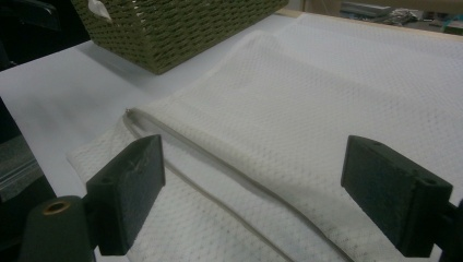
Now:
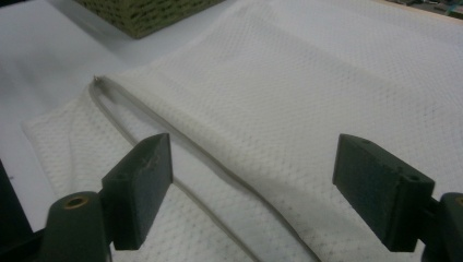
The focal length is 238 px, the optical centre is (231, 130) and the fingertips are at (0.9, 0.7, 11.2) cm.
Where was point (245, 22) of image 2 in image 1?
[254, 52]
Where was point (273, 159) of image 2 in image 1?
[293, 169]
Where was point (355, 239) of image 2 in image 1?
[376, 233]
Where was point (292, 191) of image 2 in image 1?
[313, 195]
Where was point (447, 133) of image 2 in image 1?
[451, 136]
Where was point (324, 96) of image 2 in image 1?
[333, 111]
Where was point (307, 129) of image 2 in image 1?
[321, 141]
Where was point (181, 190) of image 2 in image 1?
[213, 202]
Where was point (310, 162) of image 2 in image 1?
[327, 169]
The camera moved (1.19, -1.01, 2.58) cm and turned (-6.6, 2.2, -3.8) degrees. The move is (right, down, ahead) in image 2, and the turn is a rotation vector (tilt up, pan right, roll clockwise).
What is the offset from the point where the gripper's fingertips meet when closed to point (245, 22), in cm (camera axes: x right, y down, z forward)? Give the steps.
In image 1: (254, 52)
Lens distortion: small
Corrected for the turn = (254, 52) rotated by (6.6, -2.2, 3.8) degrees = (252, 22)
Shift in x = 252 - 245 = 7 px, too small to triangulate
Depth ~ 32.7 cm
Right of the camera ~ 1.9 cm
Down from the camera ~ -15.0 cm
From the fingertips = (right, down, depth) - fingertips = (1.9, -15.0, 32.7) - (0.9, 0.7, 11.2) = (1.0, -15.7, 21.5) cm
Is that point where the fingertips would close? no
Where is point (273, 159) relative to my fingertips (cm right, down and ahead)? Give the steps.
In image 1: (293, 169)
Lens distortion: small
Corrected for the turn = (293, 169) rotated by (6.6, -2.2, 3.8) degrees = (281, 145)
Shift in y = 145 - 159 = -14 px
Pixels from centre = 145 - 130 = 15 px
Depth = (focal length * move down - pixels from centre * move ahead) / shift = (238 * (-1.01) - 15 * 2.58) / (-14) = (-240.38 - 38.7) / (-14) = -279.08 / (-14) = 19.9 cm
Right of the camera = (x - centre x) * depth / focal length = (273 - 231) * 19.9 / 238 = 3.5 cm
Down from the camera = (y - centre y) * depth / focal length = (159 - 130) * 19.9 / 238 = 2.4 cm
From the fingertips = (right, down, depth) - fingertips = (3.5, 2.4, 19.9) - (0.9, 0.7, 11.2) = (2.6, 1.7, 8.7) cm
Is that point where the fingertips would close? no
